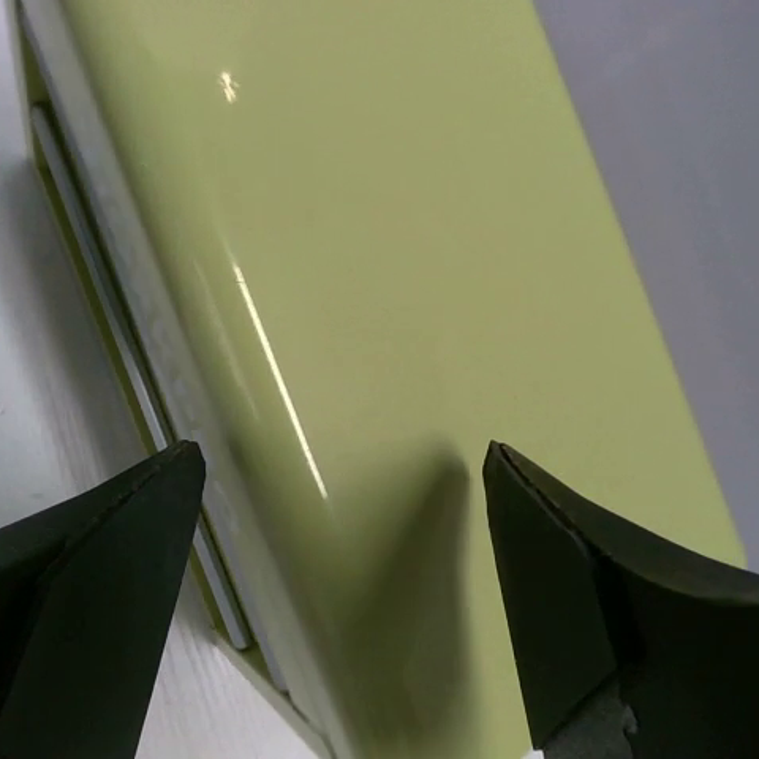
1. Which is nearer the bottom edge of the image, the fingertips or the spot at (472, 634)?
the spot at (472, 634)
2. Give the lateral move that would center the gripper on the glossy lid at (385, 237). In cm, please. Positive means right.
+1.0
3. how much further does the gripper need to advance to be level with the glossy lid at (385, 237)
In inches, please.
2.0
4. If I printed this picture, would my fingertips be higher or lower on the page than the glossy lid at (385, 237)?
lower
